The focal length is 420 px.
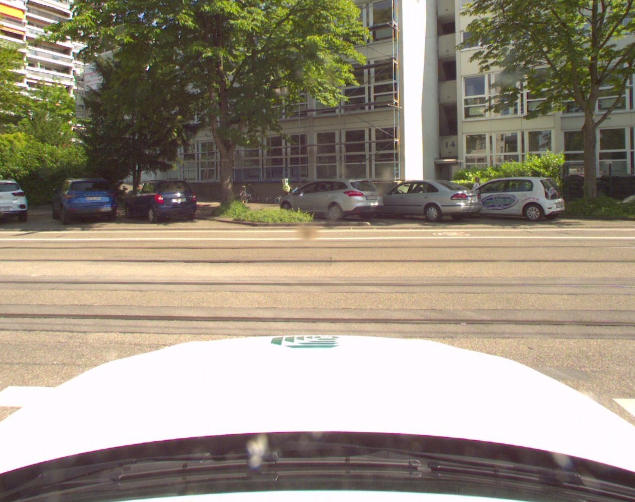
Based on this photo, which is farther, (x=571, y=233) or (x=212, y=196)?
(x=212, y=196)

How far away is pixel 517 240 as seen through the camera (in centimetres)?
944

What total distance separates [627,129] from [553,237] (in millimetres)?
19905

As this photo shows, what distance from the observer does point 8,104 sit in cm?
1718

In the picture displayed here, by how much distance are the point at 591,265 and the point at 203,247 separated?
6996 millimetres

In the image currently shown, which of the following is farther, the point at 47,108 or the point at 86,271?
the point at 47,108

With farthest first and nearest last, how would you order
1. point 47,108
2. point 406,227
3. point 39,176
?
1. point 47,108
2. point 39,176
3. point 406,227

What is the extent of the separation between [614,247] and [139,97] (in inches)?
594

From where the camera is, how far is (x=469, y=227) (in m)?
12.7

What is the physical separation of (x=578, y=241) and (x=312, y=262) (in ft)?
19.9

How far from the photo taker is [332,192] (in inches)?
563

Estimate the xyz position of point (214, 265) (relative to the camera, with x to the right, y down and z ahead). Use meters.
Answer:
(-1.72, 0.22, 7.00)

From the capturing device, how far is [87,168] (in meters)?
19.8

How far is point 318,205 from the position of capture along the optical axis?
14.8 metres

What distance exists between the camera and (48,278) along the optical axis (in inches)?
247

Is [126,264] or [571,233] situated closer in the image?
[126,264]

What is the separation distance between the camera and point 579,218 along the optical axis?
48.7 ft

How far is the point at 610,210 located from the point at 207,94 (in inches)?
639

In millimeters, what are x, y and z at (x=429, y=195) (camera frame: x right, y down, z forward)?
(3721, -1882, 14161)

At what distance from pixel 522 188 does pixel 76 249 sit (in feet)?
44.1

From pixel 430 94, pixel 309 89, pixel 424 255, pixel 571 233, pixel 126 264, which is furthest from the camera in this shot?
pixel 430 94

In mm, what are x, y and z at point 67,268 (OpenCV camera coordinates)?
(-4127, 281, 6855)

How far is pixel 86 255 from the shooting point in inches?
321
